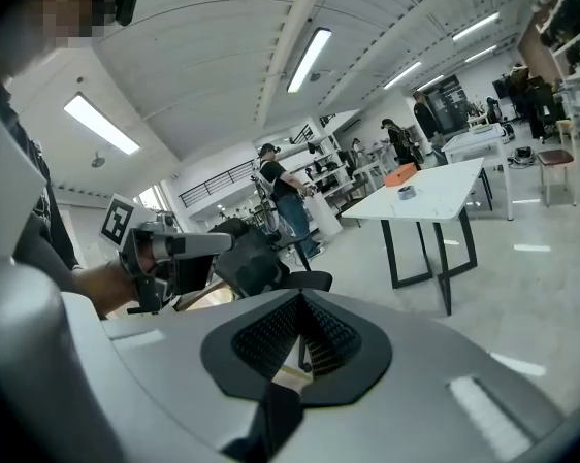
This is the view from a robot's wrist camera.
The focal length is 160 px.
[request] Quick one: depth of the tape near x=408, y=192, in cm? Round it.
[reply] 62 cm
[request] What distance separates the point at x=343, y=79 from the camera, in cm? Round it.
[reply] 241 cm
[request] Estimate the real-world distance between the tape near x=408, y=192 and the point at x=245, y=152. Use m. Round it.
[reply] 8.78 m
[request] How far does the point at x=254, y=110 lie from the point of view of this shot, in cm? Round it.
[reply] 261 cm
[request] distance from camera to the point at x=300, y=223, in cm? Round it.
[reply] 217 cm
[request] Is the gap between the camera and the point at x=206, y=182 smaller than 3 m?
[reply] No
